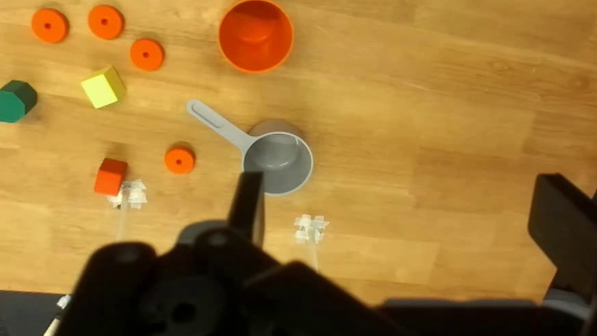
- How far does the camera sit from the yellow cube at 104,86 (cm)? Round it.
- Close to 56 centimeters.
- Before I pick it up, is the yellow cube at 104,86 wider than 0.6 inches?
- Yes
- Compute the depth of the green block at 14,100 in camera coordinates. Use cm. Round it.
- 55 centimeters or so.
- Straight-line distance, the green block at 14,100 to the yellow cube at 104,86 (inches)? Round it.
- Looks like 4 inches.
